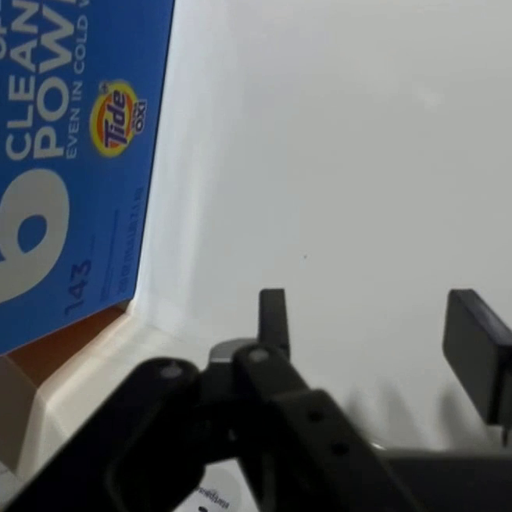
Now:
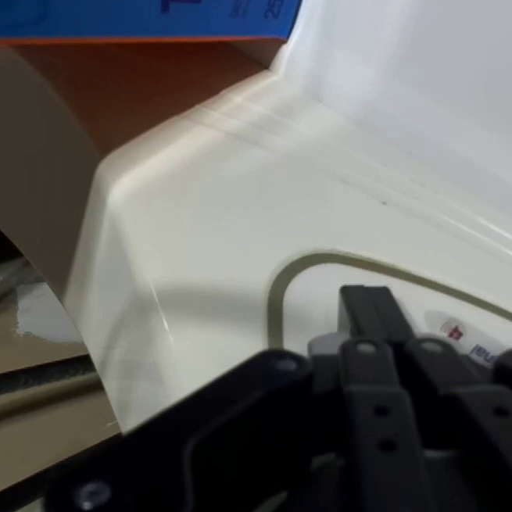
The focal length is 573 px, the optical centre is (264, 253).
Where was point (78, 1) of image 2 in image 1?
[27, 329]
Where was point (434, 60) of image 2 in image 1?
[207, 307]
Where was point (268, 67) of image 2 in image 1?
[124, 312]
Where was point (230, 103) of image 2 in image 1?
[106, 339]
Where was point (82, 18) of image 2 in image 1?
[29, 334]
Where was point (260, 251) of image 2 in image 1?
hidden
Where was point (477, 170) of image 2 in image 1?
hidden
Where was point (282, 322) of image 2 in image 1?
hidden
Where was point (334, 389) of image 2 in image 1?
on the gripper
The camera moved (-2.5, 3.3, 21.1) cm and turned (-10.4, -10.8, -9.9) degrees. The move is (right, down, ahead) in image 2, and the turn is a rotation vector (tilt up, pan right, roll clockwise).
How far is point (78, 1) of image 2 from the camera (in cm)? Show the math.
Same point in image 1: (27, 329)
Lens distortion: small
Without the rotation = (27, 329) rotated by (10.4, 10.8, 9.9) degrees = (146, 193)
Disparity in y = 193 − 1 = 192 px
Pixels from centre = 193 − 253 = -60 px
Depth = (focal length × move down − pixels from centre × move ahead) / disparity = (573 × 3.3 − (-60) × 21.1) / 192 = (1890.9 − (-1266)) / 192 = 3156.9 / 192 = 16.4 cm
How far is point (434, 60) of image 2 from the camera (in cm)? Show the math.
Same point in image 1: (207, 307)
Lens distortion: small
Without the rotation = (207, 307) rotated by (10.4, 10.8, 9.9) degrees = (316, 202)
Disparity in y = 202 − 60 = 142 px
Pixels from centre = 202 − 253 = -51 px
Depth = (focal length × move down − pixels from centre × move ahead) / disparity = (573 × 3.3 − (-51) × 21.1) / 142 = (1890.9 − (-1076.1)) / 142 = 2967 / 142 = 20.9 cm
